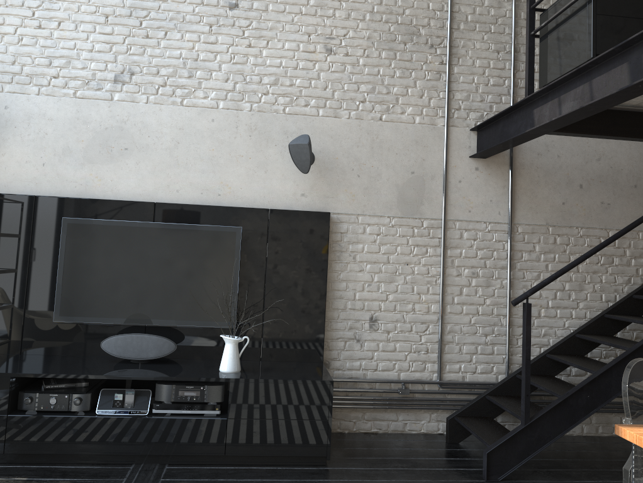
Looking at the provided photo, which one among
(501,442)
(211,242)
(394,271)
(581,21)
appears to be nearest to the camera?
(581,21)

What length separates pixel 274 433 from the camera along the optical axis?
3.73 m

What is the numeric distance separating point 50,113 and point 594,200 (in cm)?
451

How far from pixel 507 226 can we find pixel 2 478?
3.97 m

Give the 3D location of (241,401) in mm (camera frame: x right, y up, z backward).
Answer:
(-524, -1040, -3709)

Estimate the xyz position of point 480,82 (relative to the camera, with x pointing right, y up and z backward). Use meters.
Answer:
(1.36, 1.36, -4.67)

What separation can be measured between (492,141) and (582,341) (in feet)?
5.73

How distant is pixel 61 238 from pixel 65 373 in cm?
103

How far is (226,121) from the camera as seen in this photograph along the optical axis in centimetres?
442

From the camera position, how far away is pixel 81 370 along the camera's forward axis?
3.71m

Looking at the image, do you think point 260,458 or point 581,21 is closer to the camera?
point 581,21

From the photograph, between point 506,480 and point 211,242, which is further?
point 211,242

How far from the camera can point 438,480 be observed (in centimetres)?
363

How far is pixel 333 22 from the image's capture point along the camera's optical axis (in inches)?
179

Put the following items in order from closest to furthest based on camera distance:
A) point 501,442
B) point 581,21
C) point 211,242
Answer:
point 581,21 → point 501,442 → point 211,242

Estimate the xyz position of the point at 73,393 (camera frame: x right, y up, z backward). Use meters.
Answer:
(-1.59, -0.98, -3.65)

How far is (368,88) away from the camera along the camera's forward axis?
4.56 metres

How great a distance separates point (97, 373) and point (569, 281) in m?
3.73

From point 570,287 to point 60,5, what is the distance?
187 inches

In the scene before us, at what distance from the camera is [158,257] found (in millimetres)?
4188

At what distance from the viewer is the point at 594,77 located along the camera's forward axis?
9.89 feet

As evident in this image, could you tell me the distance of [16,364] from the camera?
3.80 m

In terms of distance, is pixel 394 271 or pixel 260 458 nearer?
pixel 260 458
